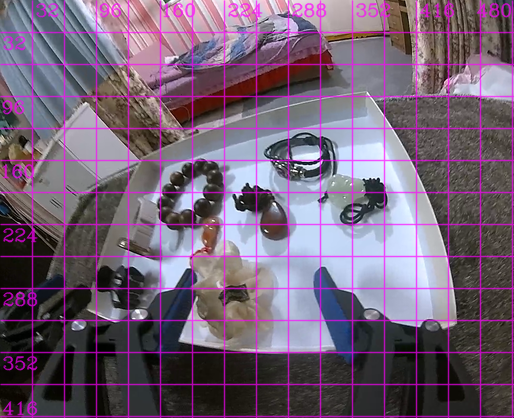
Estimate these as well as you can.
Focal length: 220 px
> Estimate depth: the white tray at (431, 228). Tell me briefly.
Around 11.6cm.
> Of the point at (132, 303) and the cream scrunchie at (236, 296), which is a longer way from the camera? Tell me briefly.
My answer is the point at (132, 303).
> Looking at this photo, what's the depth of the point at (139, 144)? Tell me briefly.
135.2cm, roughly.
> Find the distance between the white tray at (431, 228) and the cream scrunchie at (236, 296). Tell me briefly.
They're about 13.8cm apart.
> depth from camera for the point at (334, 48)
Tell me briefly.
Roughly 219.9cm from the viewpoint.
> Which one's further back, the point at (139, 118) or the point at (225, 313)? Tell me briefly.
The point at (139, 118) is further.
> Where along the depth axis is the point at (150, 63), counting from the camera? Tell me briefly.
Around 257.8cm.
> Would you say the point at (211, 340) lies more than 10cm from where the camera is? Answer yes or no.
Yes.
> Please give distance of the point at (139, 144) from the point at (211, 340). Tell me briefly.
The distance is about 153.0cm.
